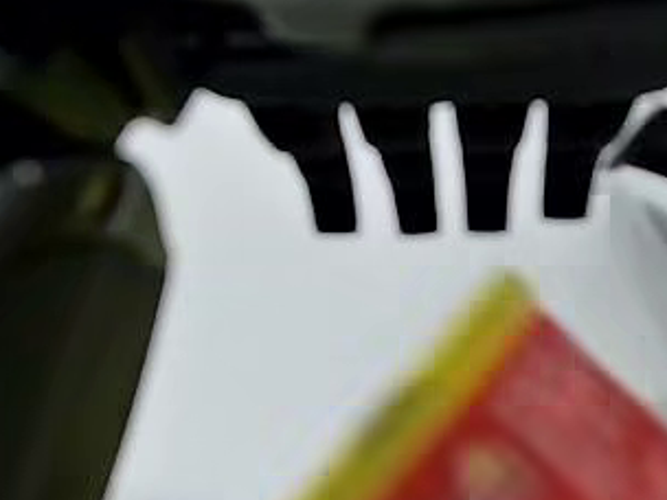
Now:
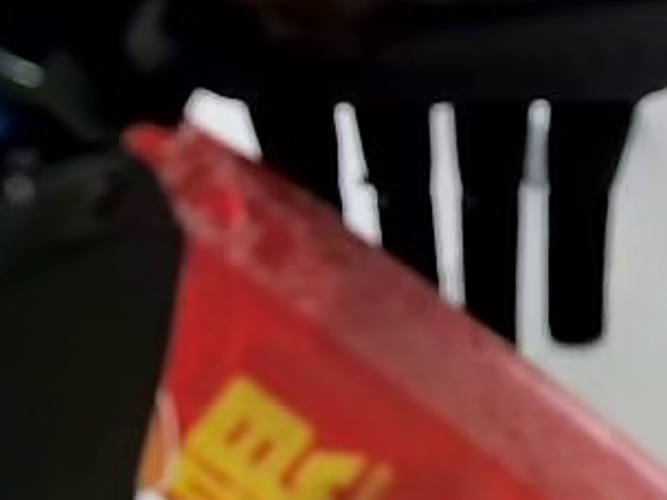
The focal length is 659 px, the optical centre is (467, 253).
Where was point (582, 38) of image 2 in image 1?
on the gripper
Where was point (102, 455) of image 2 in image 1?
on the gripper
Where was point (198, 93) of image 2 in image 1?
on the gripper
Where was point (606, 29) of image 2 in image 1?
on the gripper
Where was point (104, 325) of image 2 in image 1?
on the gripper
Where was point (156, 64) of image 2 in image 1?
on the gripper
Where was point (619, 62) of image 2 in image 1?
on the gripper
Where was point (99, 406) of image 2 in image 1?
on the gripper
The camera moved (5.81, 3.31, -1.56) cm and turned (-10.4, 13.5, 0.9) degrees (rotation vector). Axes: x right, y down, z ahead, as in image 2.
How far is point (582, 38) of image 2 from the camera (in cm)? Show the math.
Same point in image 1: it moves with the camera, so can't triangulate
Depth by eye ~ 6.1 cm
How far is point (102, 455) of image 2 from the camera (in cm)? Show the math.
Same point in image 1: it moves with the camera, so can't triangulate
Depth by eye ~ 6.5 cm
